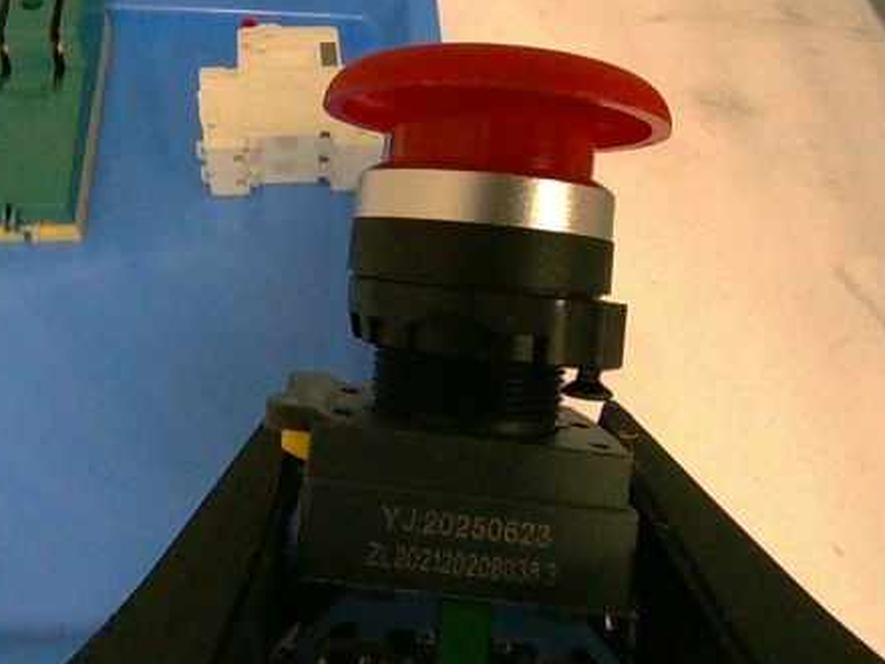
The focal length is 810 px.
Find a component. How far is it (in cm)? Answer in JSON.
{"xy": [266, 117], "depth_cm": 32.1}
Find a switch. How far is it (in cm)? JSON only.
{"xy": [31, 109], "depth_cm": 31.9}
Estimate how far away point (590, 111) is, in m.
0.080
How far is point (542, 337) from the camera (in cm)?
7.7
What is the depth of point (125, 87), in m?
0.367
